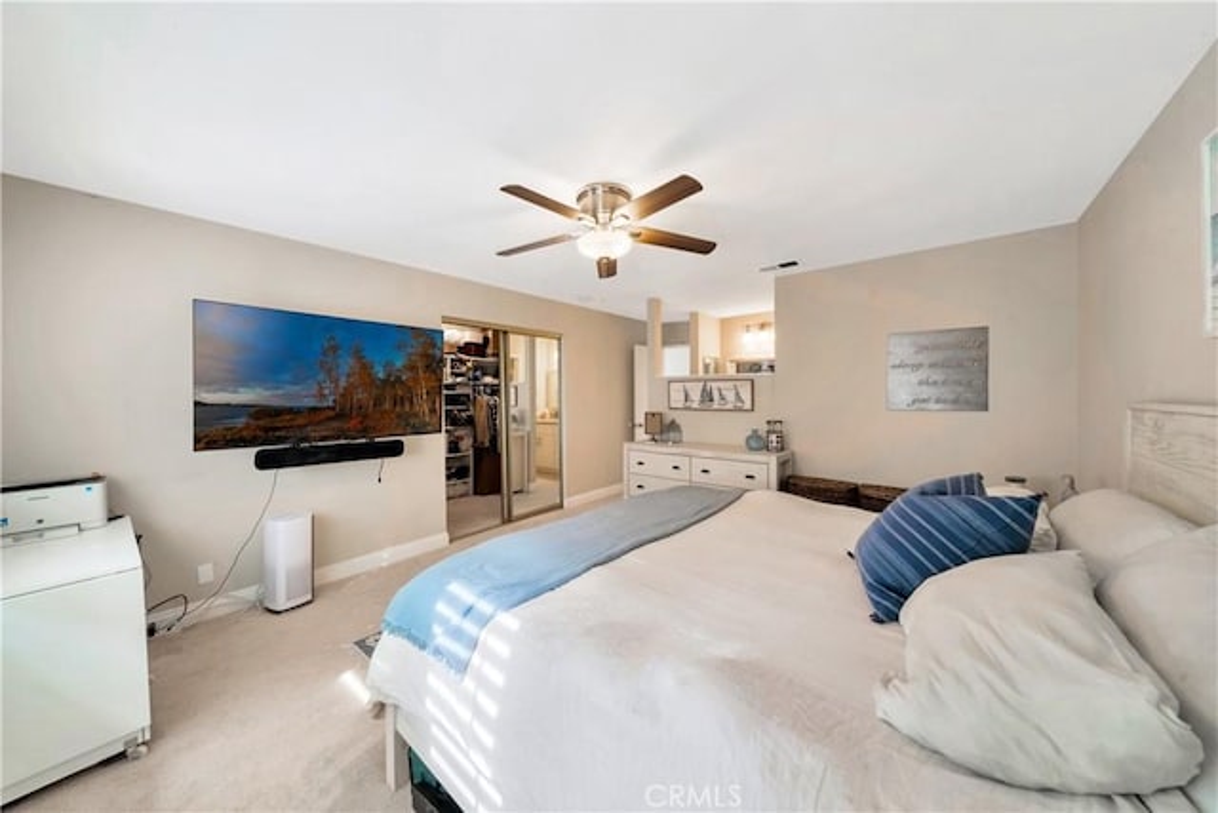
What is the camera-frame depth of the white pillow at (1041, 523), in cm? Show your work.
Edges: (1004, 482), (1055, 551)
True size across the view: about 27.6 cm
Apparent size = sqrt((1055 - 1004)^2 + (551 - 482)^2) = 86 px
Focal length: about 440 px
Distance from the camera = focal length * true size / apparent size = 440 * 27.6 / 86 = 141.2 cm
